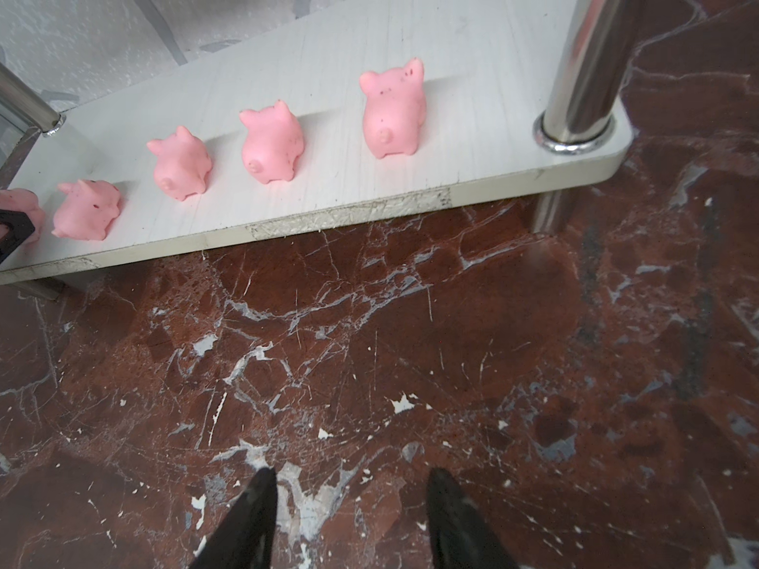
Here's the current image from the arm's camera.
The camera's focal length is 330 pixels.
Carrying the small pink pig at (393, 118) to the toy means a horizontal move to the left in the frame.
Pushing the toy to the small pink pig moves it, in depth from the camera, closer
